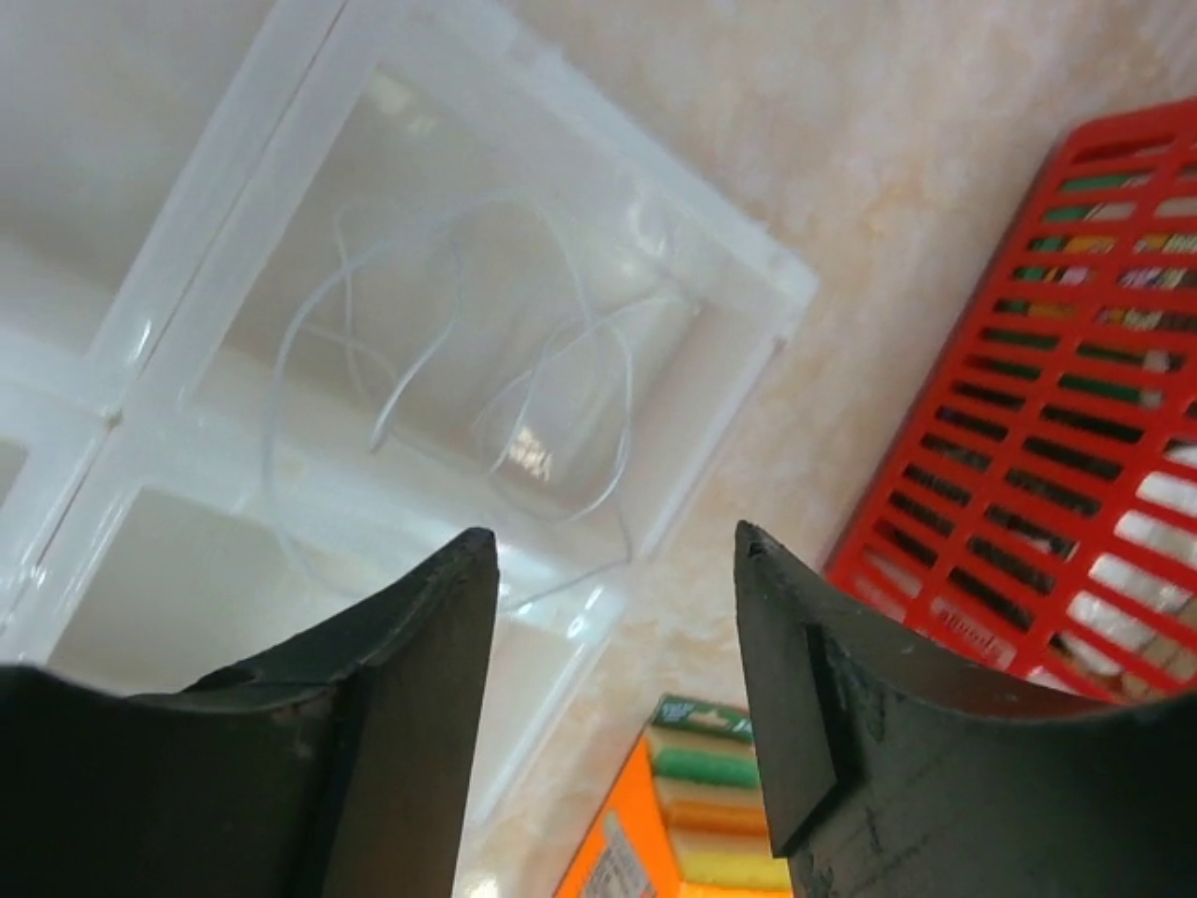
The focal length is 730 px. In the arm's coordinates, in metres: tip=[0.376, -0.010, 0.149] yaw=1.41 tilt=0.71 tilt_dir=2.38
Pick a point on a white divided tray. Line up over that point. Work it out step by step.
White divided tray: pixel (462, 307)
Going straight down, the gripper lands at: (455, 403)
Error right in the image ≈ 0.005 m
Error up in the image ≈ 0.034 m
Image right, in the arm's axes = (cos(yaw), sin(yaw)) = (cos(1.41), sin(1.41)) = (0.160, 0.987)
Image up, in the arm's axes = (-sin(yaw), cos(yaw)) = (-0.987, 0.160)
Move = error right × image right + error up × image up = 0.005 × (0.160, 0.987) + 0.034 × (-0.987, 0.160) = (-0.033, 0.010) m
Target = tip + move = (0.376, -0.010) + (-0.033, 0.010) = (0.343, 0.000) m
Length of the move = √((-0.033)² + 0.010²) = 0.034 m
Lined up already (within 0.02 m)? 0.034 ≥ 0.02, so no
